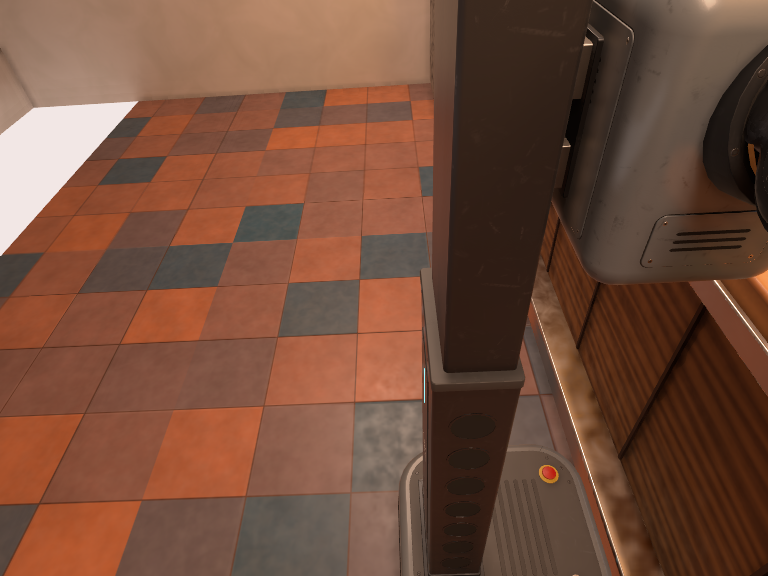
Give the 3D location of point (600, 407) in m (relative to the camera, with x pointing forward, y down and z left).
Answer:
(1.512, 0.370, -0.671)

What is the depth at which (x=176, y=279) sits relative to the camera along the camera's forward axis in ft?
7.353

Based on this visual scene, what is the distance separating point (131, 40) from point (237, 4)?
0.851 metres

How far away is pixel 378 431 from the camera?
161.2cm

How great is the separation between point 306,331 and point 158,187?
1.556 m

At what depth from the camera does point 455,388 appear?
0.585m

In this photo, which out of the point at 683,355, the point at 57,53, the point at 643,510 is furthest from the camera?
the point at 57,53

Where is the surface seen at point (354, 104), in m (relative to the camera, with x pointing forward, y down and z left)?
(3.573, -1.344, 0.216)

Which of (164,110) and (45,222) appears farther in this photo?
(164,110)

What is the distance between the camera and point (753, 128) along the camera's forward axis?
29.1cm

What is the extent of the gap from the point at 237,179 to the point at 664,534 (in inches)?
102.53

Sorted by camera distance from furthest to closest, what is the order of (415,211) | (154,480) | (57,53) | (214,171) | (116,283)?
(57,53) > (214,171) > (415,211) > (116,283) > (154,480)

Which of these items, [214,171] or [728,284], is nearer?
[728,284]

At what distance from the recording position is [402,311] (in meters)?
2.008

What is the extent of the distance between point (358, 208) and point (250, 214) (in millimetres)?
577

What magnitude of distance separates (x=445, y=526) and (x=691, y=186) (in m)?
0.730

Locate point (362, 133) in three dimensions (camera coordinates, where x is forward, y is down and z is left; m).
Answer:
(3.220, -1.020, 0.142)

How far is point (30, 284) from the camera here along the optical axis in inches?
89.62

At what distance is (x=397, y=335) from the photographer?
191.4 centimetres

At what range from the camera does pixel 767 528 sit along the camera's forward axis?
82.7 centimetres

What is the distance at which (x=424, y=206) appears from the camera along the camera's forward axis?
255.6 centimetres

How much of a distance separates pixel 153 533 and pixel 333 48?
10.920ft

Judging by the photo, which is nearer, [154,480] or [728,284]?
[728,284]
